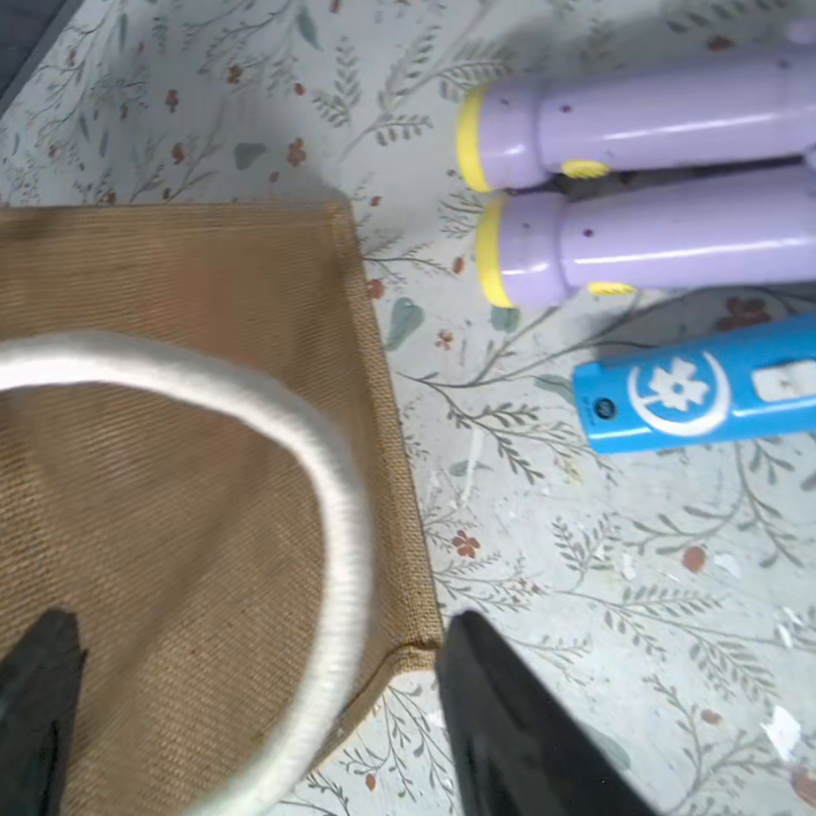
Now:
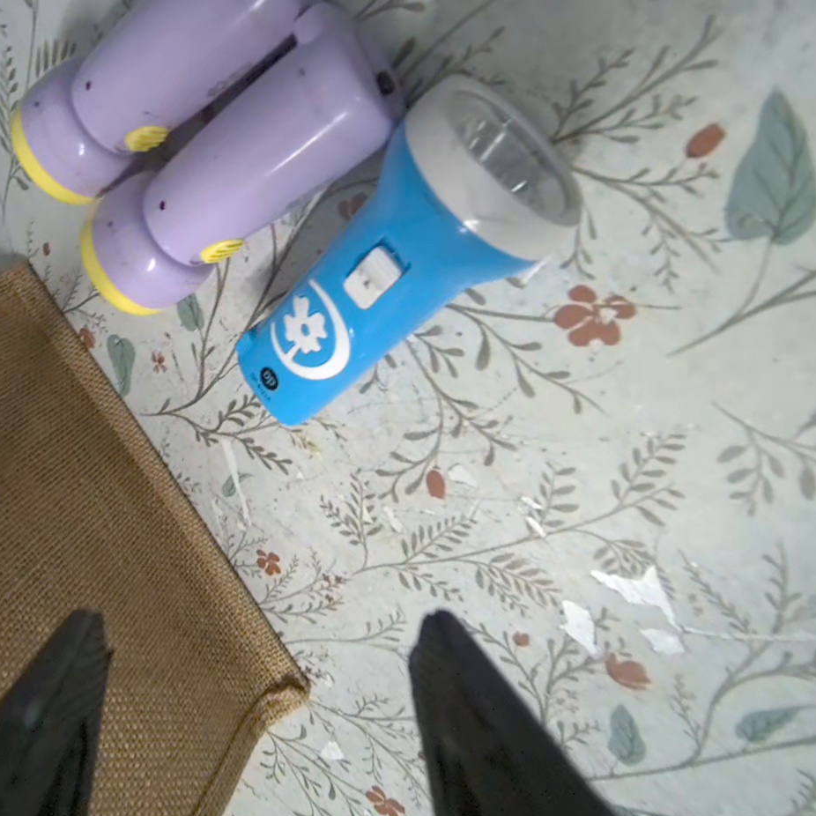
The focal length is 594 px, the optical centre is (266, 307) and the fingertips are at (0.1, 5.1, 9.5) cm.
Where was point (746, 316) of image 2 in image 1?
out of view
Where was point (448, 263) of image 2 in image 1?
out of view
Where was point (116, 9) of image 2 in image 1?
[577, 44]
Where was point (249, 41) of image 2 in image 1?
[756, 142]
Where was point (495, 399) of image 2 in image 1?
[805, 519]
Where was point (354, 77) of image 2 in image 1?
out of view
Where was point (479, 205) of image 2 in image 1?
out of view
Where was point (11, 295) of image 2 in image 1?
[326, 225]
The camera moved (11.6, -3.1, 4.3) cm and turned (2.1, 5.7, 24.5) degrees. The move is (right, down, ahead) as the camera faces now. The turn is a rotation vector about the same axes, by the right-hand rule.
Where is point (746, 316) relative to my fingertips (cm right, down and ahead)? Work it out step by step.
Same point in image 1: out of view, so can't triangulate
Depth ≈ 15.0 cm
Right of the camera = (x − centre x) × depth ÷ focal length = (746 − 266) × 15.0 ÷ 594 = 12.1 cm
Down from the camera = (y − centre y) × depth ÷ focal length = (316 − 307) × 15.0 ÷ 594 = 0.2 cm
Offset = (right, down, depth) − fingertips = (12.1, 0.2, 15.0) − (0.1, 5.1, 9.5) = (12.0, -4.9, 5.5) cm
Would closing now pinch that exact spot? no
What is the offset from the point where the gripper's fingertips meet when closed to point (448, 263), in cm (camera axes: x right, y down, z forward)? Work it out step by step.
Same point in image 1: out of view, so can't triangulate
Depth ≈ 14.7 cm
Right of the camera = (x − centre x) × depth ÷ focal length = (448 − 266) × 14.7 ÷ 594 = 4.5 cm
Down from the camera = (y − centre y) × depth ÷ focal length = (263 − 307) × 14.7 ÷ 594 = -1.1 cm
Offset = (right, down, depth) − fingertips = (4.5, -1.1, 14.7) − (0.1, 5.1, 9.5) = (4.4, -6.2, 5.2) cm
Would closing now pinch that exact spot? no
